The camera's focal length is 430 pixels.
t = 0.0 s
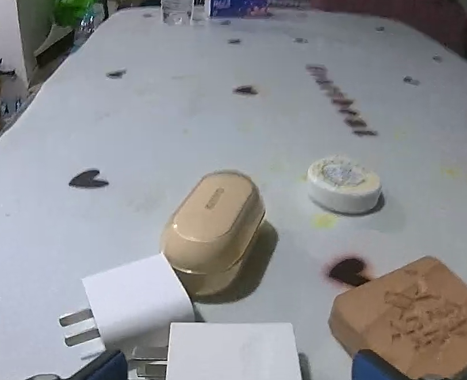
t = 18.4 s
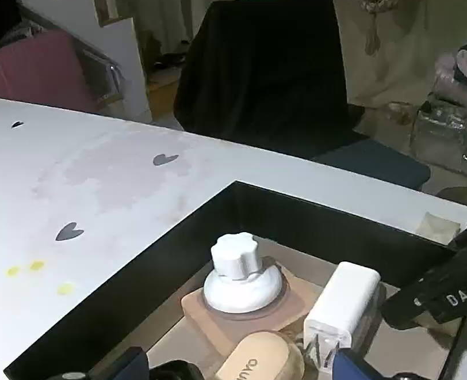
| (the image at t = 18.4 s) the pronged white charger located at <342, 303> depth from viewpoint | 0.21 m |
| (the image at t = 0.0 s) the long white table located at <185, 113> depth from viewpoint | 0.40 m |
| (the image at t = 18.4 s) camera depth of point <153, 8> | 2.77 m |
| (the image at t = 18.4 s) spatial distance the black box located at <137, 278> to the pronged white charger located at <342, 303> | 0.12 m |
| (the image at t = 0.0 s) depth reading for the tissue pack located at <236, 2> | 0.80 m |
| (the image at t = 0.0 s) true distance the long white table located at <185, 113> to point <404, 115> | 0.23 m |
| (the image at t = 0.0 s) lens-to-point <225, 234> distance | 0.20 m |
